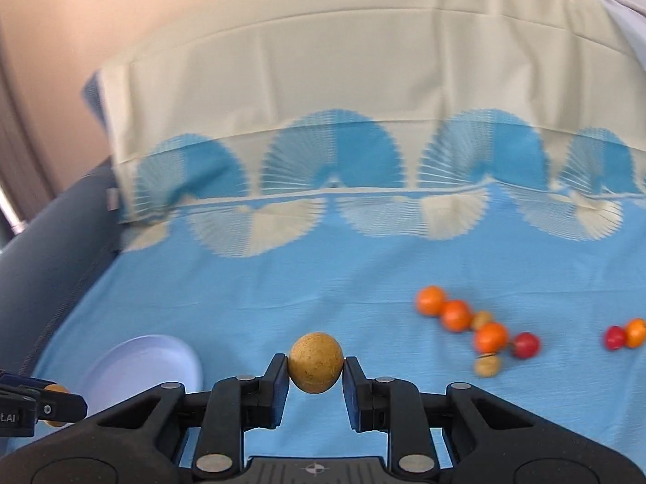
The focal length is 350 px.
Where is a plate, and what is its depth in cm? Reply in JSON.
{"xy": [145, 361], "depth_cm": 40.0}
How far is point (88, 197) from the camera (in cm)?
59.0
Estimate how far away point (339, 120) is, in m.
0.55
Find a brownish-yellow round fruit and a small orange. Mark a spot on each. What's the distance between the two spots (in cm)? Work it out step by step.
Brownish-yellow round fruit: at (316, 355), depth ≈ 12.8 cm
Small orange: at (428, 301), depth ≈ 38.0 cm
Gap in the image plane ≈ 12.8 cm
Depth gap = 38.0 - 12.8 = 25.2 cm
Distance = √(gap in the image plane² + depth gap²) = √(12.8² + 25.2²) = 28.3 cm
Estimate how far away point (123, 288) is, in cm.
53.0
